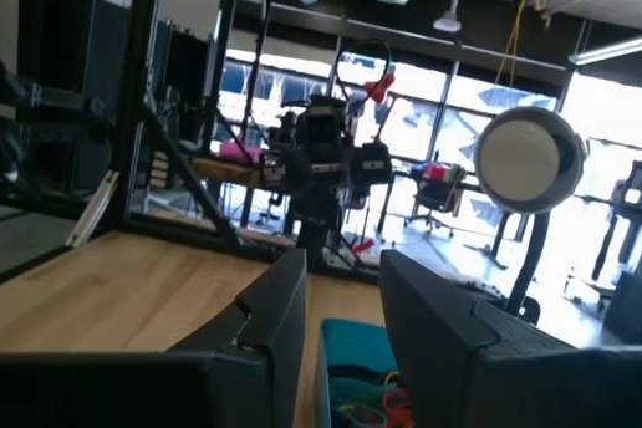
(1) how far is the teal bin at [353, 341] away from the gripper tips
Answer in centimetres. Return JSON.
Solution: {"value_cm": 35.6}
